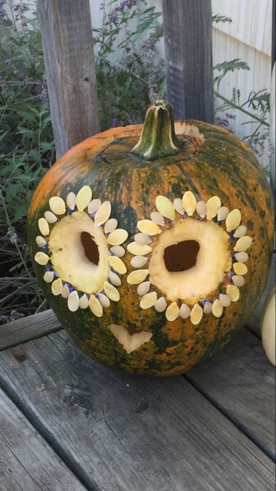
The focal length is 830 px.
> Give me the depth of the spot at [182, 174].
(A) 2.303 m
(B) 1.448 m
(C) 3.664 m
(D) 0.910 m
D
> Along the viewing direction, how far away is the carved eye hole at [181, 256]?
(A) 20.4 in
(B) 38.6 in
B
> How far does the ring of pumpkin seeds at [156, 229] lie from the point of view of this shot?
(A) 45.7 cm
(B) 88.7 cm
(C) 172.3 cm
B
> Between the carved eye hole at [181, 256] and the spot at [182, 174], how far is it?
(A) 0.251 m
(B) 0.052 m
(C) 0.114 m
C
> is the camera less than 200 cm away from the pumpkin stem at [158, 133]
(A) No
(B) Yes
B
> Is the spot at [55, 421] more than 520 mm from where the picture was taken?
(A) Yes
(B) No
A
